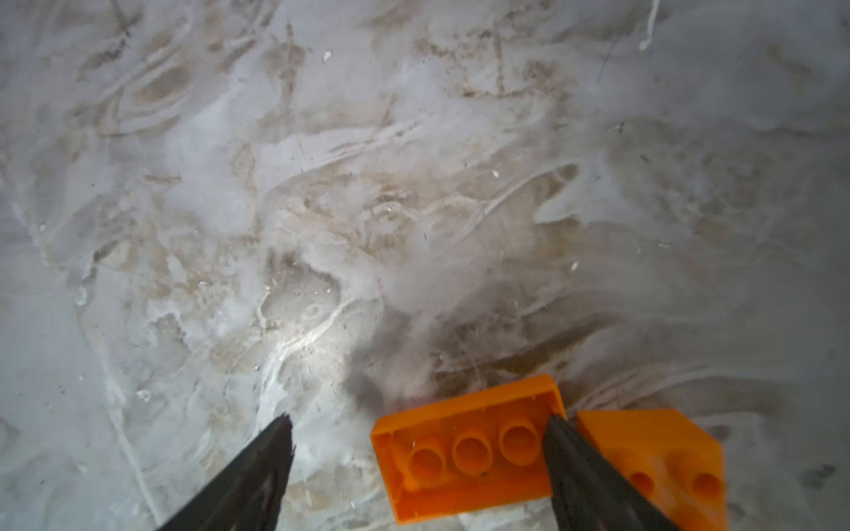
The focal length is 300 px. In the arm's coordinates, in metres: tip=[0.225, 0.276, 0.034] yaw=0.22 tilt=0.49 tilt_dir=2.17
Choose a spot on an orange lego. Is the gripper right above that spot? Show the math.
Orange lego: at (458, 450)
Where the gripper would land: (417, 426)
Gap right in the picture ≈ 0.013 m
Gap up in the picture ≈ -0.005 m
Picture right, in the arm's axes = (cos(yaw), sin(yaw)) = (cos(0.22), sin(0.22)) = (0.976, 0.218)
Picture up, in the arm's axes = (-sin(yaw), cos(yaw)) = (-0.218, 0.976)
Move = gap right · picture right + gap up · picture up = 0.013 · (0.976, 0.218) + (-0.005) · (-0.218, 0.976) = (0.014, -0.002) m
New position = tip + move = (0.225, 0.276) + (0.014, -0.002) = (0.239, 0.274) m
Length of the move = √(0.014² + (-0.002)²) = 0.014 m
Lined up (within 0.02 m)? 0.014 < 0.02, so yes
